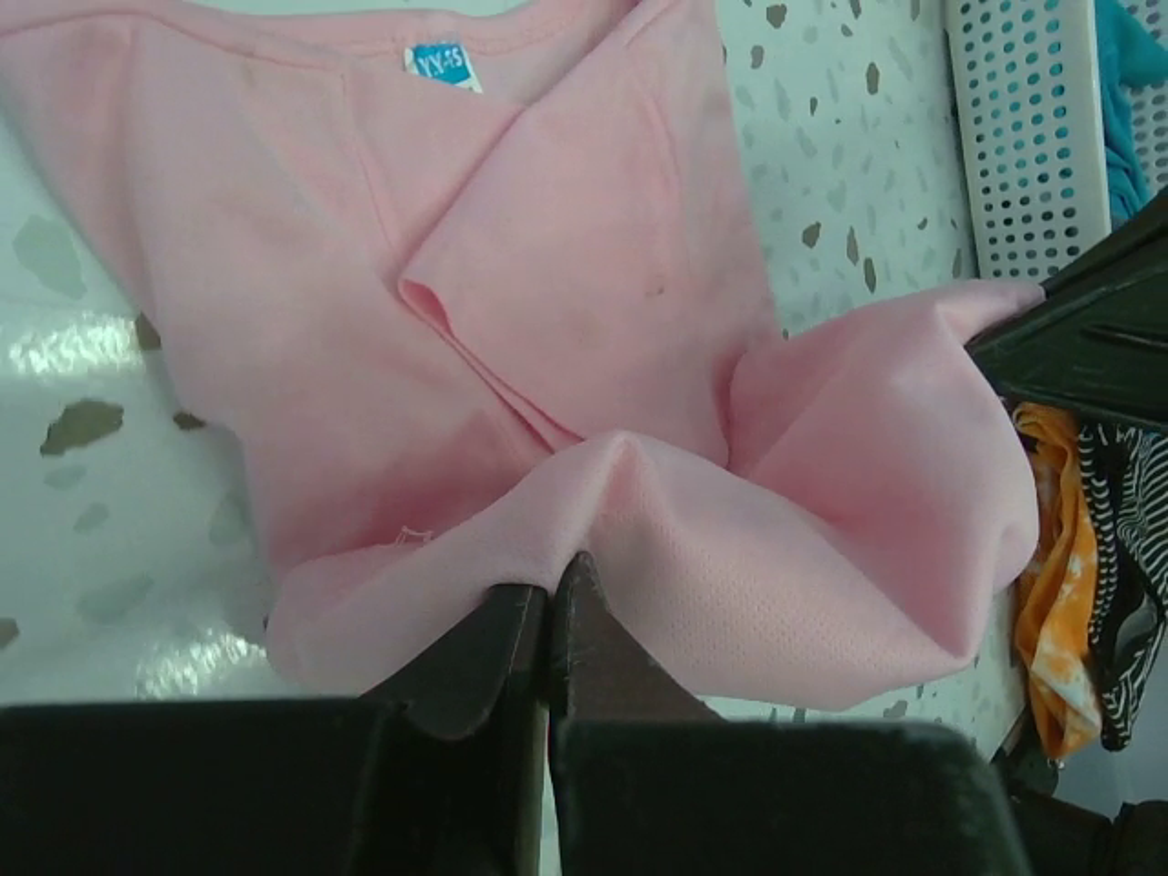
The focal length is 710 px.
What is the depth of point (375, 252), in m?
0.212
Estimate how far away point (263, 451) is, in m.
0.191
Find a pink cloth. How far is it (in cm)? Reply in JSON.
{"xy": [477, 327], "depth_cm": 23.0}
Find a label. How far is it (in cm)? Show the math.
Position in the image: (444, 62)
Opposite edges: (405, 50), (474, 69)
Span in pixels = √((474 - 405)² + (69 - 50)²) = 72 px
True span ≈ 2.3 cm
Depth = focal length × true span / span in pixels = 710 × 2.3 / 72 = 22.7 cm
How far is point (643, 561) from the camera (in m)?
0.142
